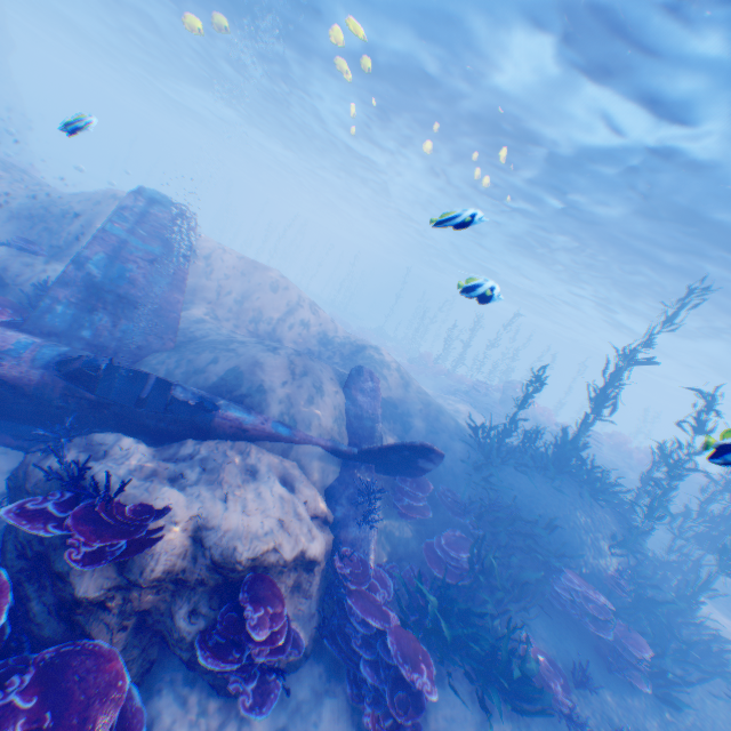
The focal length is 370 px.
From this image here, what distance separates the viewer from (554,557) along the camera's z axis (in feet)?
30.4

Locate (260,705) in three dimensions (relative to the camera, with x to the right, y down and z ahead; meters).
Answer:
(-1.30, 4.24, 4.56)

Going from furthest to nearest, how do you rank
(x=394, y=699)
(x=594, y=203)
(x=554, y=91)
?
(x=594, y=203)
(x=554, y=91)
(x=394, y=699)

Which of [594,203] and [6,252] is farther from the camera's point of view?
[594,203]

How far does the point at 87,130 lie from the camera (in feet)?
19.6

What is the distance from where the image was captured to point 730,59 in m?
8.36

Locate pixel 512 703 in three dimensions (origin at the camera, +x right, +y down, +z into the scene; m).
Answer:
(2.65, 6.10, 6.61)

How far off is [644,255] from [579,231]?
11.4 ft

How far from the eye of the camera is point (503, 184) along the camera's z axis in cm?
2000

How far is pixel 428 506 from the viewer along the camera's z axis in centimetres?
980

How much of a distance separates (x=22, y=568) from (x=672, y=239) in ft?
76.6

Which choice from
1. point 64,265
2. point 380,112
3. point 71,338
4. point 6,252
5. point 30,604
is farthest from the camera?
point 380,112

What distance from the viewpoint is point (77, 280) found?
26.8 ft

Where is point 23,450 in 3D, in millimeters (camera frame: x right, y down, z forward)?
(-5846, 1454, 6246)

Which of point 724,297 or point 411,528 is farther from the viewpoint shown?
point 724,297

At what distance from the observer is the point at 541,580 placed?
8.38 m

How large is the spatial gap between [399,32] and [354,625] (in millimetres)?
17593

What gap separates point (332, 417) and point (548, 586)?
6.71 m

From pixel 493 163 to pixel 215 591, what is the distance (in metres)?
20.7

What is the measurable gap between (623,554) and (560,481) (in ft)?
8.64

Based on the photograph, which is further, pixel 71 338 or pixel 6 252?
pixel 6 252

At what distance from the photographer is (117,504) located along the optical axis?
4.43m

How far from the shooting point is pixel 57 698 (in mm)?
3559
